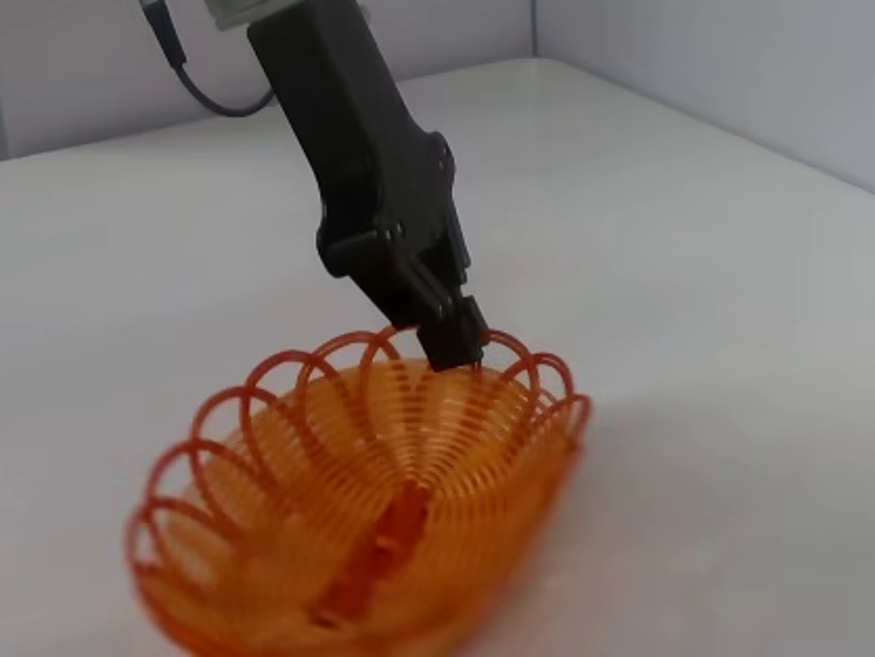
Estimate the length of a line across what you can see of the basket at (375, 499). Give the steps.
Real span ≈ 14.4 cm
Opposite edges: (145, 492), (557, 492)
Apparent span = 557 − 145 = 412 px
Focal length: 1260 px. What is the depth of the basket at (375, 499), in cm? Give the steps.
Distance = focal length × real span ÷ apparent span = 1260 × 14.4 ÷ 412 = 44.0 cm
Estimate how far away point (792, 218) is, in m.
0.627
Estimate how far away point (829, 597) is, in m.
0.380
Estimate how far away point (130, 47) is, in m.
0.875
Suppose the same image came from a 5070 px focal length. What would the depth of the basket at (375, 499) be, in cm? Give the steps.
Distance = focal length × real span ÷ apparent span = 5070 × 14.4 ÷ 412 = 177.2 cm
